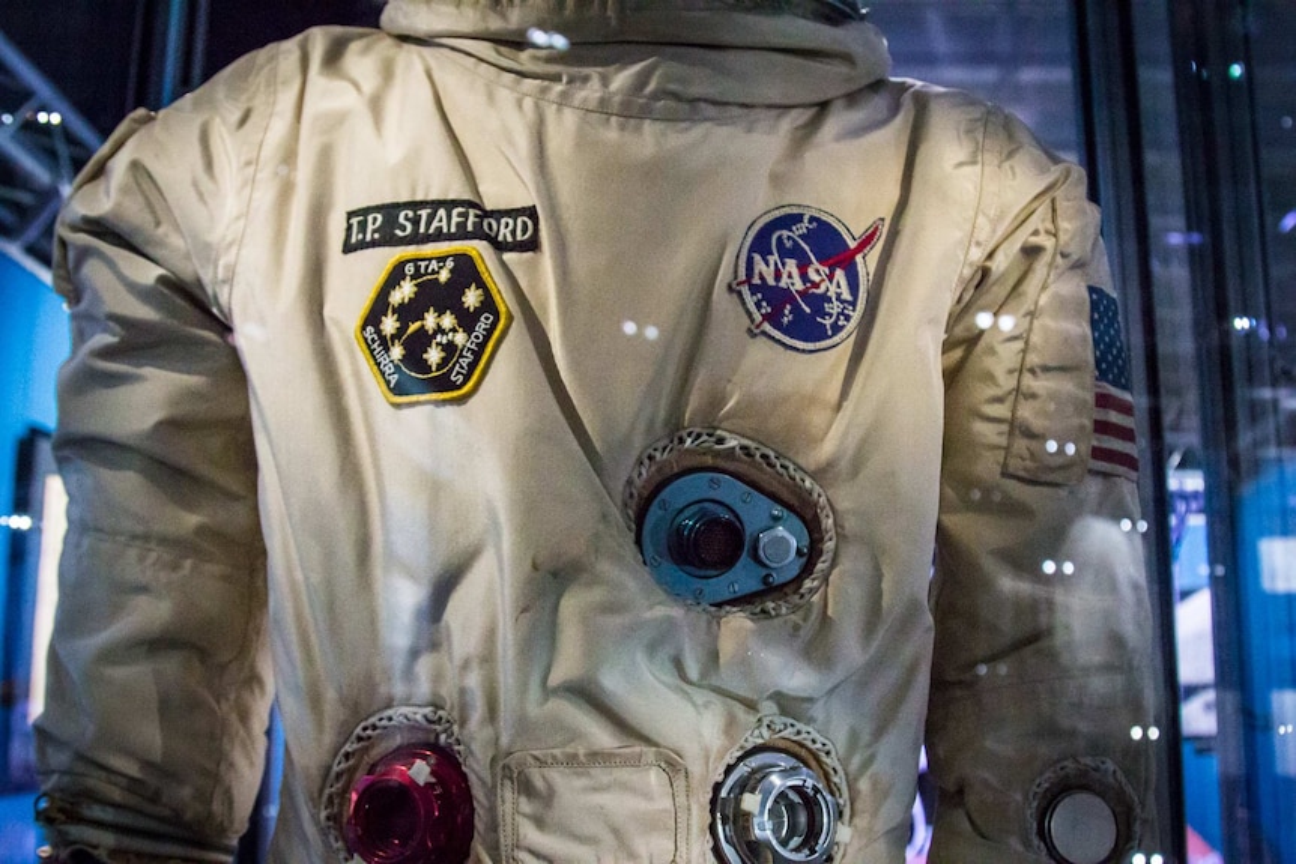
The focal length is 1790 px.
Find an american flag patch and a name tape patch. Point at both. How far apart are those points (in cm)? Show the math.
American flag patch: pixel (1111, 391), depth ≈ 110.0 cm
Name tape patch: pixel (441, 226), depth ≈ 103.3 cm
Offset across the image ≈ 41.4 cm
Depth offset = 110.0 − 103.3 = 6.7 cm
Straight-line distance = √(offset across the image² + depth offset²) = √(41.4² + 6.7²) = 41.9 cm
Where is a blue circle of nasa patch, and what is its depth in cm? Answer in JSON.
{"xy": [805, 277], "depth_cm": 104.4}
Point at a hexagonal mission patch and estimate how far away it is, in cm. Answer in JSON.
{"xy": [432, 325], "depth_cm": 101.9}
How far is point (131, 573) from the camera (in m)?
1.063
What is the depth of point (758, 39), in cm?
106.4
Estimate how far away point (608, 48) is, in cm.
106.2
